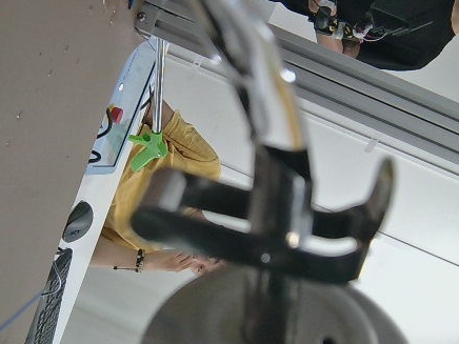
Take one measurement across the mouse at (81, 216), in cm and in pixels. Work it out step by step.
Real size ≈ 9.1 cm
Endpoints: (69, 242), (88, 203)
Size in the image = √((88 - 69)² + (242 - 203)²) = 43 px
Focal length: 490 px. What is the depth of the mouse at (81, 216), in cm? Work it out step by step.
Depth = focal length · real size / size in the image = 490 · 9.1 / 43 = 103.7 cm
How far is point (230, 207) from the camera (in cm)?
18.4
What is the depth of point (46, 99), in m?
0.429
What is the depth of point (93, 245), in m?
1.366
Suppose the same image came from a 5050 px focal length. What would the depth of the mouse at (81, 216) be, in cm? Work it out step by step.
Depth = focal length · real size / size in the image = 5050 · 9.1 / 43 = 1068.7 cm
